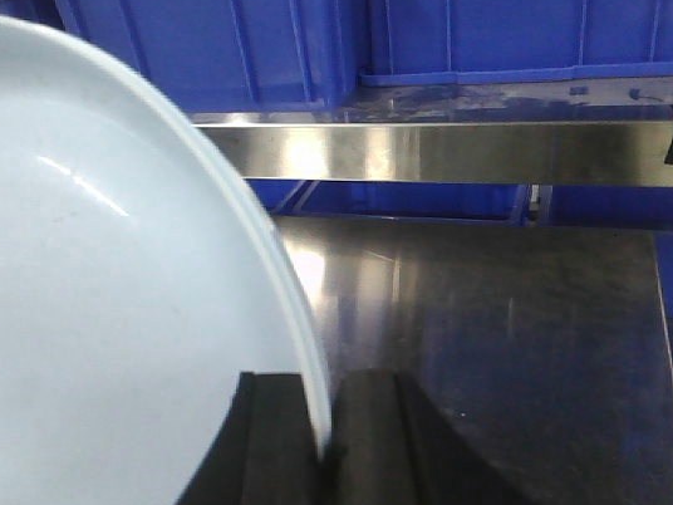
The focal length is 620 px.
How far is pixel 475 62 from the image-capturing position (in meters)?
0.680

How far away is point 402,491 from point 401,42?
67.7 cm

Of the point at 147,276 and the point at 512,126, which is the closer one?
the point at 147,276

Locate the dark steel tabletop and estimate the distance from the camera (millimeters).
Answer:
(510, 344), 456 millimeters

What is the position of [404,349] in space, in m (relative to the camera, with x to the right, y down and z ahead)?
(0.051, 0.073, 0.468)

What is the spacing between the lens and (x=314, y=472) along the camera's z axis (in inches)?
3.45

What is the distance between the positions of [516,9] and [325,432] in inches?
25.30

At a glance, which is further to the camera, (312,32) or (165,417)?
(312,32)

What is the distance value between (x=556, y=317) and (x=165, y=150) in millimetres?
406

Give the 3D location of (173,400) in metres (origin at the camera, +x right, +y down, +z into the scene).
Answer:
(-0.038, 0.034, 0.144)

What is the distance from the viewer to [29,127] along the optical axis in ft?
0.488

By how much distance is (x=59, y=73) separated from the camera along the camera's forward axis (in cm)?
13.7

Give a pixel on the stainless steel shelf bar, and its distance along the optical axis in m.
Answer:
(447,153), 0.565 m

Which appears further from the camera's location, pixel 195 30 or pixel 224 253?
pixel 195 30

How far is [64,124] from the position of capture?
0.145 m

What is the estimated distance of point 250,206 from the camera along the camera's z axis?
11.4cm

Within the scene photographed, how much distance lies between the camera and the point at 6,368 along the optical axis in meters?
0.156

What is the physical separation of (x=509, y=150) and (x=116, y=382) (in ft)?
1.511

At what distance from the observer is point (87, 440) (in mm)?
151
